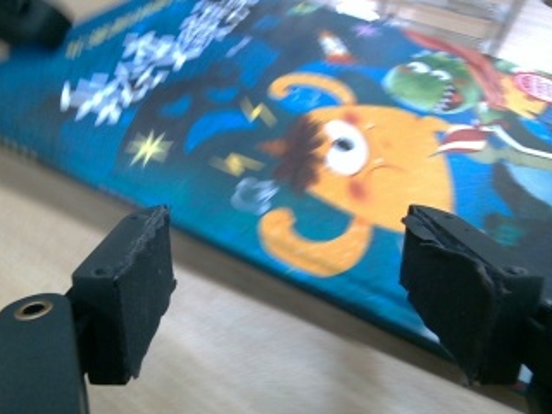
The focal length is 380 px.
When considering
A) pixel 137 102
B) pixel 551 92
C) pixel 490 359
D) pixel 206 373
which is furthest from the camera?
pixel 551 92

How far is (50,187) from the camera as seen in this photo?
0.152 meters

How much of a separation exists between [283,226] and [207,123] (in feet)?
0.219

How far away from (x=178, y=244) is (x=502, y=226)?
12.2cm

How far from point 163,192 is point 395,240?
90mm

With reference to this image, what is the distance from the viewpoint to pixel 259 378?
0.109 metres

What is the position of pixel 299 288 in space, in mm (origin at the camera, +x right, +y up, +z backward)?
(8, -29, -132)

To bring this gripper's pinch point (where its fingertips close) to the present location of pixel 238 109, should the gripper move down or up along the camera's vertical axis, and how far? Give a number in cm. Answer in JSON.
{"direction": "up", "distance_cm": 5.4}

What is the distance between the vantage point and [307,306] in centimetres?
12.8

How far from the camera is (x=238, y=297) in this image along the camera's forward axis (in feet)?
0.417

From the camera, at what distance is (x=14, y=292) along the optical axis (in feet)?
0.397

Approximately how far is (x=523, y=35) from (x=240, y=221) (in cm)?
29.7

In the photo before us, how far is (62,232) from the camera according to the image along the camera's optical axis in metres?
0.138

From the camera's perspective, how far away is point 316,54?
228 mm

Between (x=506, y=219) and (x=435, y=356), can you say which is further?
(x=506, y=219)

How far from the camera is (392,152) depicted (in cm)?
18.0

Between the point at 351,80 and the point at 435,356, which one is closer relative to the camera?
the point at 435,356

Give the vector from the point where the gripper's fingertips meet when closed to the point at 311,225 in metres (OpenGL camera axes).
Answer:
(0.011, -0.001, -0.033)

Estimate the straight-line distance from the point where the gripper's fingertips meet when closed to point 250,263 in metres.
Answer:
0.027

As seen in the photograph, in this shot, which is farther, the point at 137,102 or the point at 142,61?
the point at 142,61

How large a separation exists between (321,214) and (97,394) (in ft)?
0.317

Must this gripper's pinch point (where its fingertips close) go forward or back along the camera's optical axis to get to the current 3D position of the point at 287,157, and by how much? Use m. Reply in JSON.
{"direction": "forward", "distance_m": 0.055}

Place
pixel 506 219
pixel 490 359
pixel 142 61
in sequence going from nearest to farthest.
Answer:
pixel 490 359 → pixel 506 219 → pixel 142 61

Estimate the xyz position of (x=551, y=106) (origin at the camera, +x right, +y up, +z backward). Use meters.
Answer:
(0.159, 0.058, -0.224)

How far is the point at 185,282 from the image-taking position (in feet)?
0.428

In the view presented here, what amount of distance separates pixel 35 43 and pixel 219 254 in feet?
0.505

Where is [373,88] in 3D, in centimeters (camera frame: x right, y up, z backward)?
(5.4, 6.6, -21.2)
